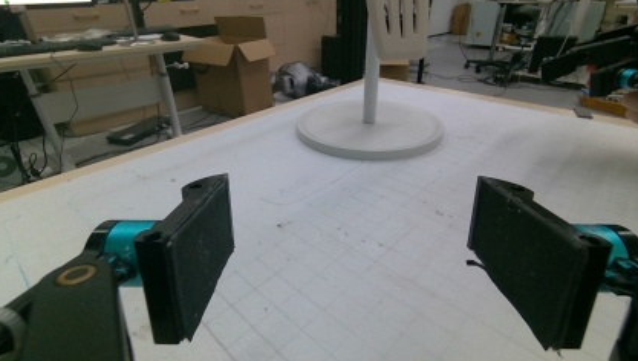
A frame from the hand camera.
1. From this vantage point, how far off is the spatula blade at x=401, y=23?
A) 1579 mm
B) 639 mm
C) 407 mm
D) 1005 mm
C)
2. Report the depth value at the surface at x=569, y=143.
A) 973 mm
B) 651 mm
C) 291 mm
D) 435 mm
D)
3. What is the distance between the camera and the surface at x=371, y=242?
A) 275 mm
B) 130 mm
A)
